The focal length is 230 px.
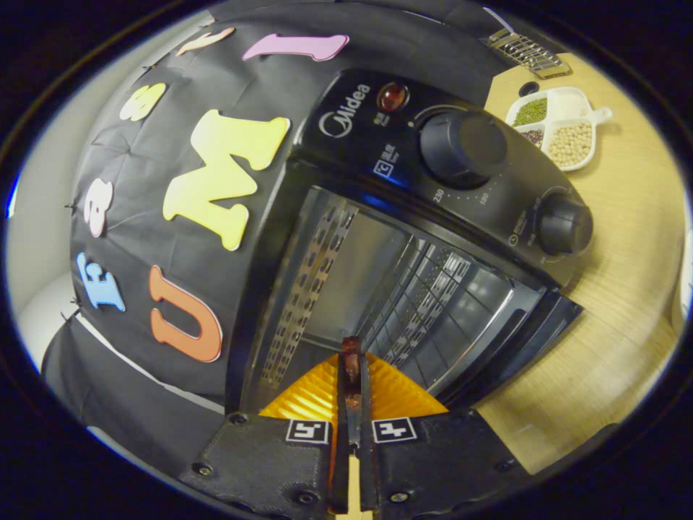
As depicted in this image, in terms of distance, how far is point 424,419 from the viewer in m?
0.06

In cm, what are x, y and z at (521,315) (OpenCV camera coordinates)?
(11.2, 4.0, 11.4)

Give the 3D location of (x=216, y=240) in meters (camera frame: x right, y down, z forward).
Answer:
(-0.301, -0.053, 0.475)

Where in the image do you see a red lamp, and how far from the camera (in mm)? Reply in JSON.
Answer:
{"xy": [393, 96], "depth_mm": 65}

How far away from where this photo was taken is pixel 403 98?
65 mm

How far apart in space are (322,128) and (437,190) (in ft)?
0.17

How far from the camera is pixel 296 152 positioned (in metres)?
0.08

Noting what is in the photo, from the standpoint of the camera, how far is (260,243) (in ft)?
0.30

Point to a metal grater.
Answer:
(530, 52)

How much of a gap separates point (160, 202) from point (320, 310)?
21.55 inches

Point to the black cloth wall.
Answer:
(123,238)

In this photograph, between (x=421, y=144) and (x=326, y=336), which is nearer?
(x=421, y=144)

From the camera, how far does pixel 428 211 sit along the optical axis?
0.297 ft

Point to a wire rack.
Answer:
(423, 303)

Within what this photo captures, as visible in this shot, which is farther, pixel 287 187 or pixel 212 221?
pixel 212 221

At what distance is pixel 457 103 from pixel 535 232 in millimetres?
78

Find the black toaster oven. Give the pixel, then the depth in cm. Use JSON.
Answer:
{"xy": [354, 130], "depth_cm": 7.2}

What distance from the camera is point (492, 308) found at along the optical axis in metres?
0.14

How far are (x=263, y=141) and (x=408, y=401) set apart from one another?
546mm

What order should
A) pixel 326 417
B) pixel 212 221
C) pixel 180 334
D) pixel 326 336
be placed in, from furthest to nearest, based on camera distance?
pixel 180 334 → pixel 212 221 → pixel 326 336 → pixel 326 417

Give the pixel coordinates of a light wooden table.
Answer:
(629, 289)

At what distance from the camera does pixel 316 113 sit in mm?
69

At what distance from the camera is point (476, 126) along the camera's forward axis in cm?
6.0
